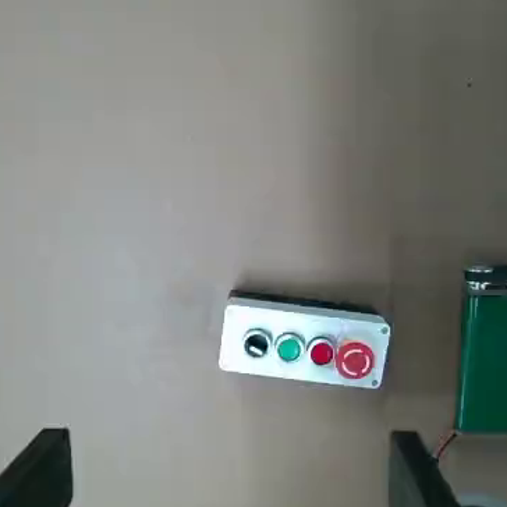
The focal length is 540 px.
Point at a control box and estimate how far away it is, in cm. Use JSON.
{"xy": [286, 339], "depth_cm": 54.4}
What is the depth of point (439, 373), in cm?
63.3
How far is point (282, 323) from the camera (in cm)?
55.0
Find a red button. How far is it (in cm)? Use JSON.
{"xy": [354, 361], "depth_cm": 53.6}
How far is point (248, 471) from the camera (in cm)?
65.2
